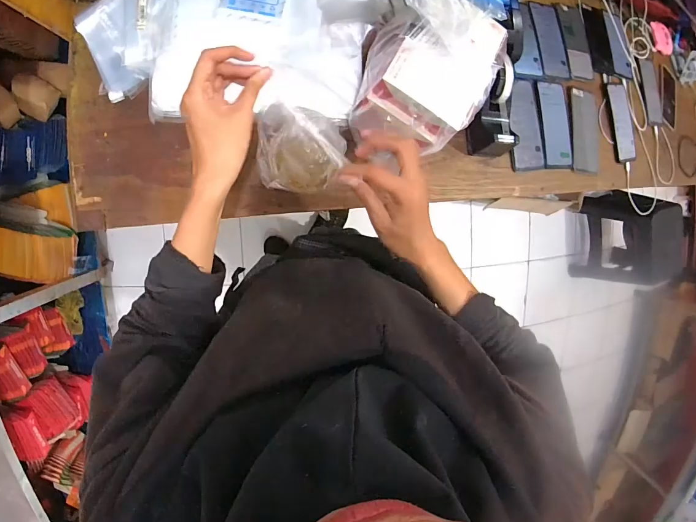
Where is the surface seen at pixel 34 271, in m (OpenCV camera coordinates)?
(-1.061, 0.067, 0.973)

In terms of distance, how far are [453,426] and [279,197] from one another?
458 millimetres

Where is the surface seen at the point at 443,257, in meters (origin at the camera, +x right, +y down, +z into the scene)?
(0.101, -0.003, 0.391)

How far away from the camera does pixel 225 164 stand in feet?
1.041

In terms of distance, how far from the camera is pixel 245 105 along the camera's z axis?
0.317 metres

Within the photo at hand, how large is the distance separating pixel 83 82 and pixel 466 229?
1.404 meters

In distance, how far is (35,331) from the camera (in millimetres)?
1002

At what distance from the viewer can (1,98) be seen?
83.0cm

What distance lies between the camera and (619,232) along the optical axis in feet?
5.612

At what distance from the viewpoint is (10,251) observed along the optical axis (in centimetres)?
91.7

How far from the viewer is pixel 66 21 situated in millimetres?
436

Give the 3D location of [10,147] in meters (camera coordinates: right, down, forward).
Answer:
(-1.146, -0.375, 0.870)

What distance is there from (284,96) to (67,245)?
101.8 centimetres

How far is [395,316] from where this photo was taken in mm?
349

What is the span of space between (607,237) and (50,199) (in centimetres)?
260.1

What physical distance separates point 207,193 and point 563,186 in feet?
2.144

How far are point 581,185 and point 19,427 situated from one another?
5.586 feet

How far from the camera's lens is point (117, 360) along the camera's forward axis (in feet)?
0.993
